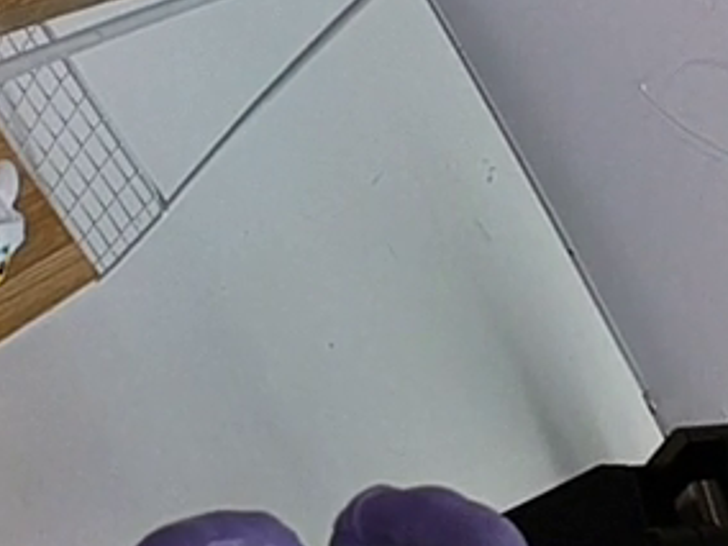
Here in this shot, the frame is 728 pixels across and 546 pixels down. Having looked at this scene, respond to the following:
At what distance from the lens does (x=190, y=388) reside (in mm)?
415

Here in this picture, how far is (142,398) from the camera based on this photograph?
0.394 meters

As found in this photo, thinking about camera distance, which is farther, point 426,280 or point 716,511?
point 426,280

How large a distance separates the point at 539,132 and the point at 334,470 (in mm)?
402

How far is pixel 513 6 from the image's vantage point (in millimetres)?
725

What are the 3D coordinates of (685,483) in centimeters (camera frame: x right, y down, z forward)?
(6.3, 4.2, 16.2)

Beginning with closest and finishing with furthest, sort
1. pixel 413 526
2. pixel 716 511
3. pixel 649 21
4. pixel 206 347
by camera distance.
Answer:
pixel 413 526 → pixel 716 511 → pixel 206 347 → pixel 649 21

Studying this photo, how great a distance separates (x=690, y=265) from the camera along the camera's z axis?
67.8 centimetres

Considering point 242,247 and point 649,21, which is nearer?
point 242,247

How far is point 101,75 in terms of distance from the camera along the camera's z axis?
17.91 inches

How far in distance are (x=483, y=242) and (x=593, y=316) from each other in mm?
125

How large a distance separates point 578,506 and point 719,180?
1.833 ft

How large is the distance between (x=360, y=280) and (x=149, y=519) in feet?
0.681

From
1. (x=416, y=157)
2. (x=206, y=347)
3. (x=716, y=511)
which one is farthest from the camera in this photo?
(x=416, y=157)

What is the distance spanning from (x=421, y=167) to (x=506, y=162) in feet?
0.359

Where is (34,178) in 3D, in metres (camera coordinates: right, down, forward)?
(-0.156, -0.043, 0.391)

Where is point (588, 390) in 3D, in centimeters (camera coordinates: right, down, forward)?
(16.5, 8.8, 62.8)

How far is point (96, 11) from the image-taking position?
6.14 inches

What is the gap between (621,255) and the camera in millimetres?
714

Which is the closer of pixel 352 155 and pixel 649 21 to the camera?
pixel 352 155

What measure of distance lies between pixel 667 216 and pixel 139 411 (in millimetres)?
469

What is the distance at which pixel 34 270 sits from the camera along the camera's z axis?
0.374 m

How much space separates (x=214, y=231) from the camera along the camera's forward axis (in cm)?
46.5
